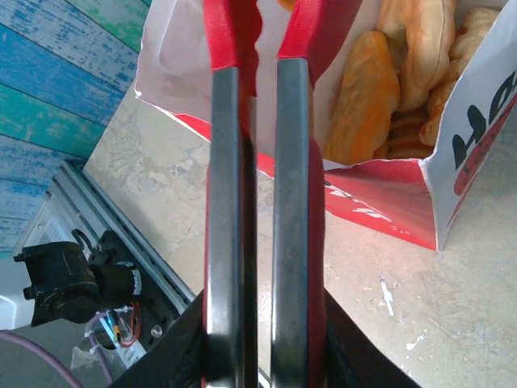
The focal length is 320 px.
Moving the paper bag @ x=176, y=58 toward the fake bread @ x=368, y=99: is that a move to the left or to the right in this view? right
To get to the fake bread, which way along the depth axis does the paper bag @ x=176, y=58 move, closer to the camera or farther from it? farther
